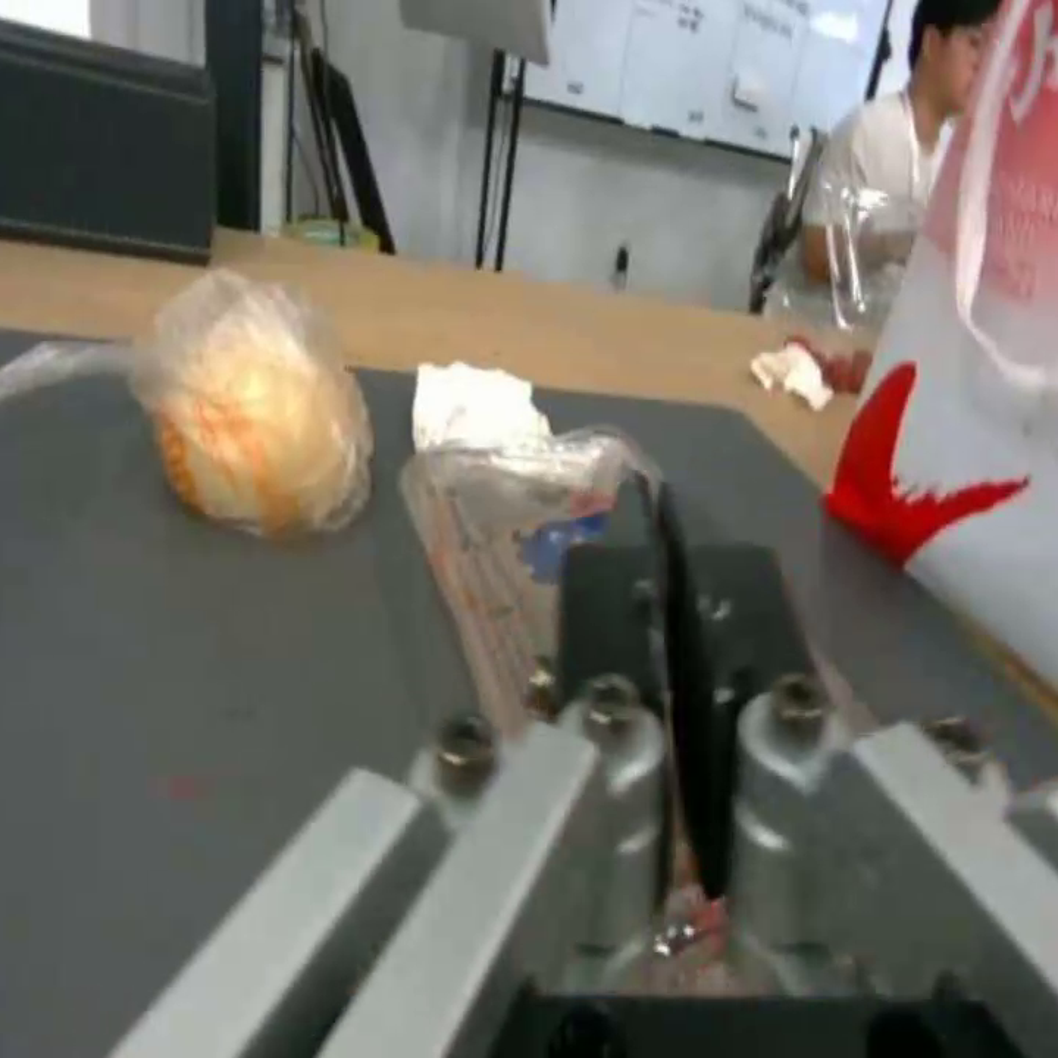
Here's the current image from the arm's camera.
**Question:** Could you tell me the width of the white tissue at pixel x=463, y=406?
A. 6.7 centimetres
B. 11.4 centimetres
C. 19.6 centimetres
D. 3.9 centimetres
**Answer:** D

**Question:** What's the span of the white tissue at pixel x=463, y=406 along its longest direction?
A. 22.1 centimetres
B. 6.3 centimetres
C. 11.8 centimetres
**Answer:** B

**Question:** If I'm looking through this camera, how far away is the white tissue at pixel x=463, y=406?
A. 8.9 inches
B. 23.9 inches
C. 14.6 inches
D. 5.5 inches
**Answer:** C

